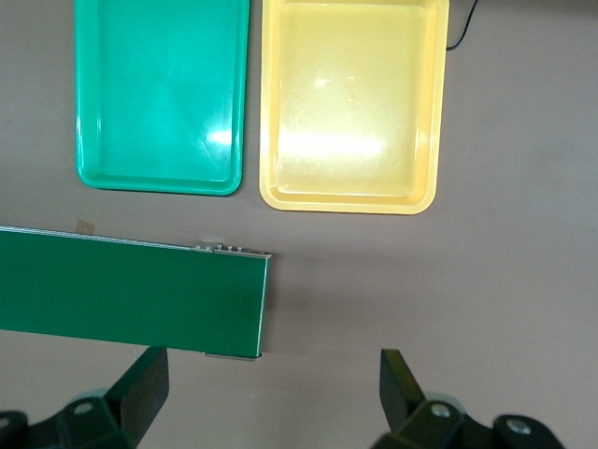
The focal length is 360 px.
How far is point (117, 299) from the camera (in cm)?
52.3
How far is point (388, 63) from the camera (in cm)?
54.8
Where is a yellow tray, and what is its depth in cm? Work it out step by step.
Pixel: (353, 67)
Endpoints: (262, 103), (440, 107)
Apparent size = √((440 − 262)² + (107 − 103)²) = 178 px
True size ≈ 26.5 cm
Depth = focal length × true size / apparent size = 360 × 26.5 / 178 = 53.6 cm
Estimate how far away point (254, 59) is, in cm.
54.8
